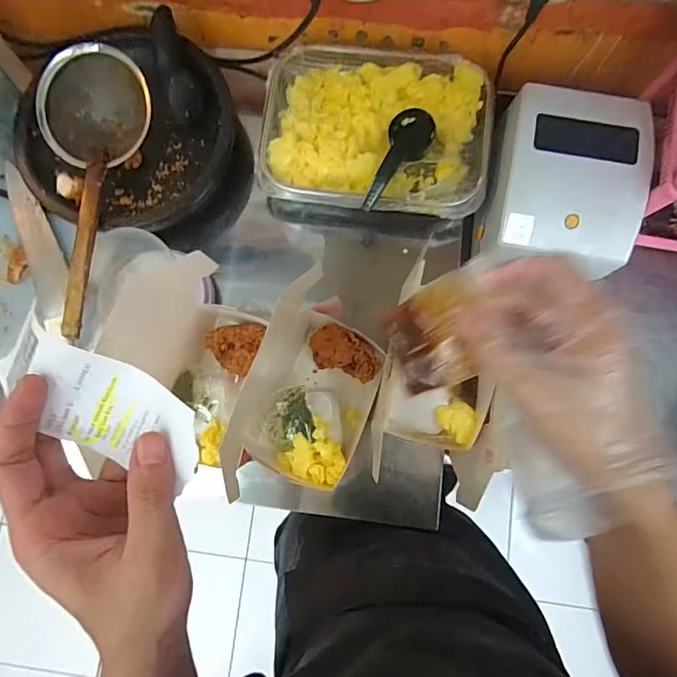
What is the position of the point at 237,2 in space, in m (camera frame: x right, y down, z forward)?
(-0.142, -0.472, 0.608)

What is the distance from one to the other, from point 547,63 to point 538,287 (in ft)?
1.822

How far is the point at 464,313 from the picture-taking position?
0.270m

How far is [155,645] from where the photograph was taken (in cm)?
21.9

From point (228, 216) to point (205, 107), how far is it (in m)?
0.149

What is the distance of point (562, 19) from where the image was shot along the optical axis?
55.6 cm

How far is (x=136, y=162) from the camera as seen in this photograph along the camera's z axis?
1.973 feet

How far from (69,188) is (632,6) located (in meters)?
0.748

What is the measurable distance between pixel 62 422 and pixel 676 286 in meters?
0.801

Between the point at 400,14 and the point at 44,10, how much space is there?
1.728 ft

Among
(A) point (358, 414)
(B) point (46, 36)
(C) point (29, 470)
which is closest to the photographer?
(C) point (29, 470)

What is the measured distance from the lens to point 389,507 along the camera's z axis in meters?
0.572

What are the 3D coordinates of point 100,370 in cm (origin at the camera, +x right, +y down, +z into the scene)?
(-12.3, 1.6, 22.3)

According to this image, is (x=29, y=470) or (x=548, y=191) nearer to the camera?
(x=29, y=470)

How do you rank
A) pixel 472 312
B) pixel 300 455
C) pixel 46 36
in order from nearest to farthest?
1. pixel 472 312
2. pixel 300 455
3. pixel 46 36

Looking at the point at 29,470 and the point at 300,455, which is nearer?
the point at 29,470

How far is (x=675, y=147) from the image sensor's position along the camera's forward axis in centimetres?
51.1

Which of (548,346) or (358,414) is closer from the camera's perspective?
(548,346)

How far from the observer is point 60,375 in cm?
22.0

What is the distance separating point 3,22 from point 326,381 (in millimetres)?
705

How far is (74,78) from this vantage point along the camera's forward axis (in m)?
0.577

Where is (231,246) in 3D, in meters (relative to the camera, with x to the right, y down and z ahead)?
(-0.162, -0.140, 0.655)

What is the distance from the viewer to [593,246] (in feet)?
1.762
